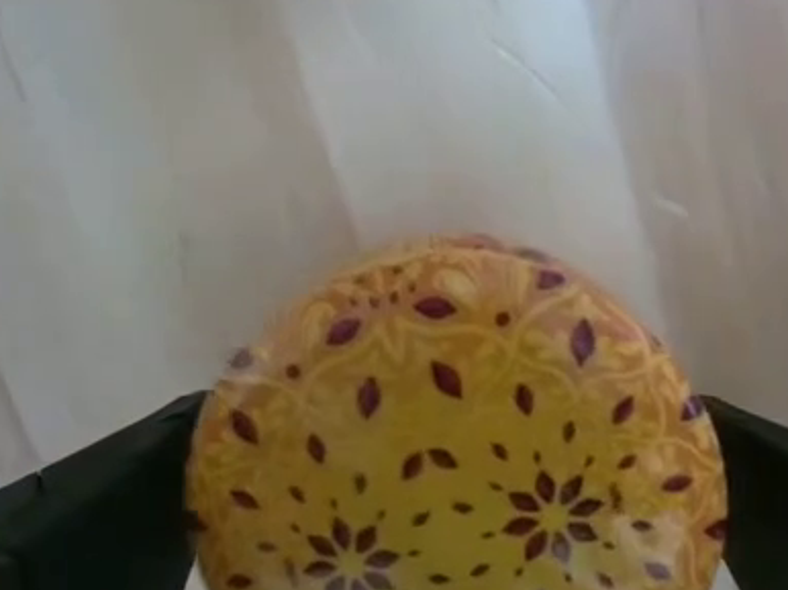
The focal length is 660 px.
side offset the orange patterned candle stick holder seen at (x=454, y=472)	Left by 0.4 centimetres
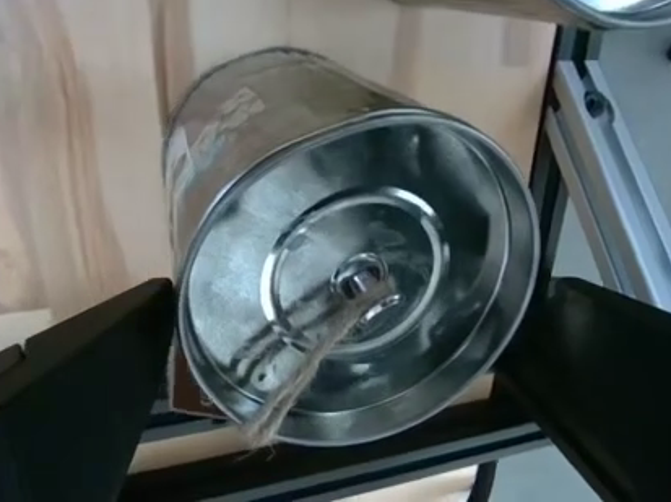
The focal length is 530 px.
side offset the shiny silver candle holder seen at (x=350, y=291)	Left by 0.3 centimetres
